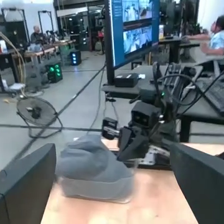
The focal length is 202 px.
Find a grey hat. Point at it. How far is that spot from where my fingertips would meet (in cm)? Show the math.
Where the fingertips would meet: pixel (110, 149), depth ≈ 11.0 cm
Grey hat: pixel (90, 168), depth ≈ 58.3 cm
Forward = object depth - fingertip depth = 58.3 - 11.0 = 47.3 cm
Right of the fingertips ≈ -1.4 cm
Down from the fingertips ≈ 13.8 cm
Total distance = sqrt(forward^2 + right^2 + down^2) = sqrt(47.3^2 + (-1.4)^2 + 13.8^2) = 49.3 cm
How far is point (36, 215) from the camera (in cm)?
8.1
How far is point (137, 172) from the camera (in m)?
0.70
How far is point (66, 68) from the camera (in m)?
6.25
